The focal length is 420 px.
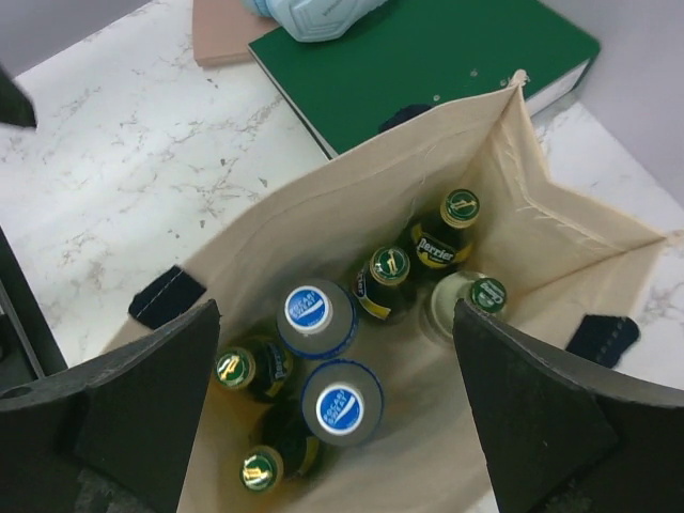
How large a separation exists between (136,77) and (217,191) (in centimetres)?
21.7

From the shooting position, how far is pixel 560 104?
53.3 centimetres

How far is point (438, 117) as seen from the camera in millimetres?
251

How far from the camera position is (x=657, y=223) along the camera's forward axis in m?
0.489

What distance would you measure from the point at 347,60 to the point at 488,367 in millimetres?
479

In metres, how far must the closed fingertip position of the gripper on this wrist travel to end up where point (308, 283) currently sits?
0.156

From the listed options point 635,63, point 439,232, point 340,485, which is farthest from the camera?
point 635,63

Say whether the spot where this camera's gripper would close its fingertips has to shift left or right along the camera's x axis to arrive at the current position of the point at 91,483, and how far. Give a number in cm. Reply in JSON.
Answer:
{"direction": "left", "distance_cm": 4.3}

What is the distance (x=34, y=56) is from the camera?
617 mm

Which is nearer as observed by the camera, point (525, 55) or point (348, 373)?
point (348, 373)

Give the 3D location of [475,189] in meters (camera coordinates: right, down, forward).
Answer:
(0.109, -0.054, 0.336)

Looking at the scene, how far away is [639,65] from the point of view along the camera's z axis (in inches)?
17.35

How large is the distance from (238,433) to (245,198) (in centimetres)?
28.3

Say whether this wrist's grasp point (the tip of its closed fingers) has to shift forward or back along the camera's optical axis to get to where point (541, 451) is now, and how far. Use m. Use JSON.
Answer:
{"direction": "back", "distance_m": 0.063}

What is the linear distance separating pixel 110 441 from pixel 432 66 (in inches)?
19.80

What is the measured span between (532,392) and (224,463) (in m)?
0.282

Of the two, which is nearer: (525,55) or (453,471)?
(453,471)

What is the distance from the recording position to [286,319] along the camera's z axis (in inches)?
10.73

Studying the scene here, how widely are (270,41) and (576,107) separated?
40.2 centimetres

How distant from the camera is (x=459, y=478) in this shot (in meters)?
0.222

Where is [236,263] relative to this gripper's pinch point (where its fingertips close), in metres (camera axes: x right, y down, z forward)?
(-0.063, -0.017, 0.114)

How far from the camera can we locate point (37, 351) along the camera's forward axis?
486 millimetres

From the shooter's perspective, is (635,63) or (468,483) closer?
(468,483)

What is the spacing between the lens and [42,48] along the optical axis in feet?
2.023

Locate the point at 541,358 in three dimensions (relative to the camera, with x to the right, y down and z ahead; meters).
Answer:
(0.045, 0.023, 0.092)

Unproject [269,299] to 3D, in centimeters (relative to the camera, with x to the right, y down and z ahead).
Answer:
(-6.1, 3.7, 36.2)

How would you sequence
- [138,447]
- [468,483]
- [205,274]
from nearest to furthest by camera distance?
[138,447]
[468,483]
[205,274]
